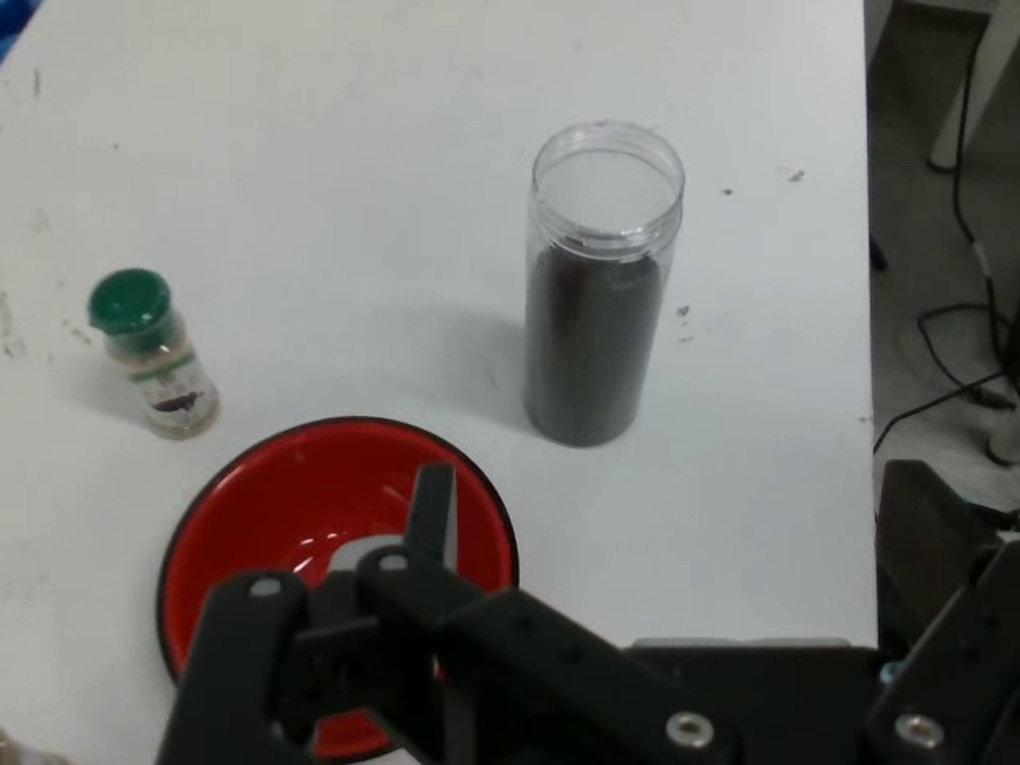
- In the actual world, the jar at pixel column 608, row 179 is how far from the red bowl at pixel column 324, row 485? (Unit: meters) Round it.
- Approx. 0.20 m.
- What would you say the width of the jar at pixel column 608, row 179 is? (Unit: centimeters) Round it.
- Approx. 6 cm.
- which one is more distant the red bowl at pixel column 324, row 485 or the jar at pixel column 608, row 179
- The red bowl.
